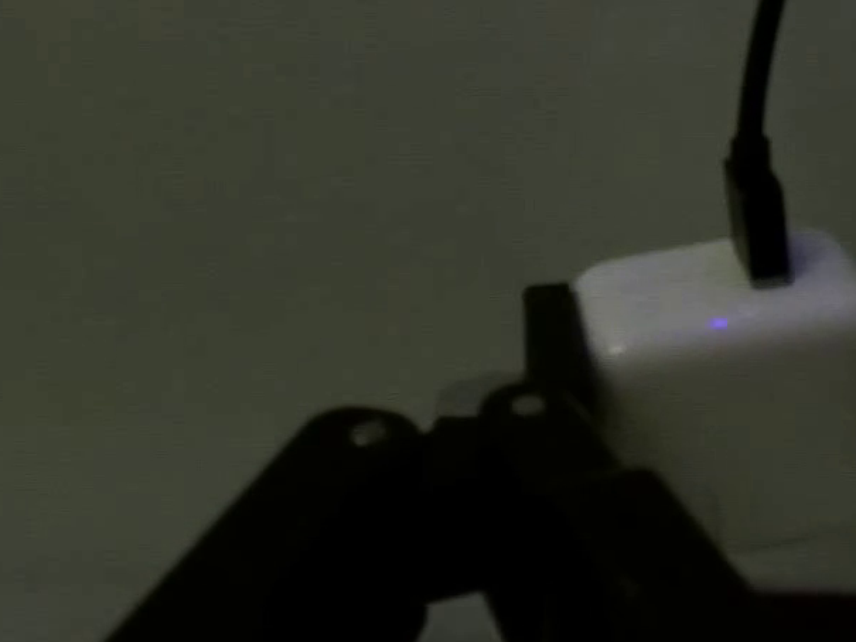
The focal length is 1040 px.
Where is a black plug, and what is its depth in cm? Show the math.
Position in the image: (756, 195)
Edge pixels: (748, 136), (765, 286)
Apparent size = √((765 − 748)² + (286 − 136)²) = 151 px
Physical size ≈ 2.3 cm
Depth = focal length × physical size ÷ apparent size = 1040 × 2.3 ÷ 151 = 15.8 cm
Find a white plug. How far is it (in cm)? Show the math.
Position in the image: (737, 365)
Edge pixels: (717, 240), (774, 544)
Apparent size = √((774 − 717)² + (544 − 240)²) = 309 px
Physical size ≈ 4.8 cm
Depth = focal length × physical size ÷ apparent size = 1040 × 4.8 ÷ 309 = 16.2 cm
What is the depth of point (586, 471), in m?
0.107
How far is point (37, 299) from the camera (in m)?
0.235
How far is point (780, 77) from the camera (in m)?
0.191
